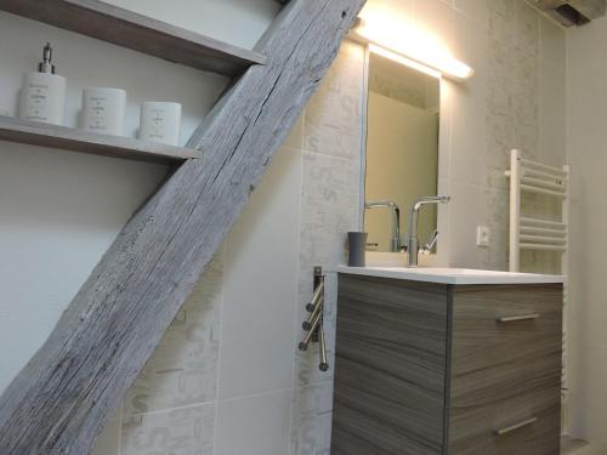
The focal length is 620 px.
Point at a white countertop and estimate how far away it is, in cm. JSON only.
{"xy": [451, 276], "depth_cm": 160.7}
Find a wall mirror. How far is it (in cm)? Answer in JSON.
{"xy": [398, 151], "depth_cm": 211.2}
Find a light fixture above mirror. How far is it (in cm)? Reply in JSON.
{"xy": [409, 47], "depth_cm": 207.8}
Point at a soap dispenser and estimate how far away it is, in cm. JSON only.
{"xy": [43, 92], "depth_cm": 132.2}
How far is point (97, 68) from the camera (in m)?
1.469
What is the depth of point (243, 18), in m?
1.662
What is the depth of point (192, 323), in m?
1.627
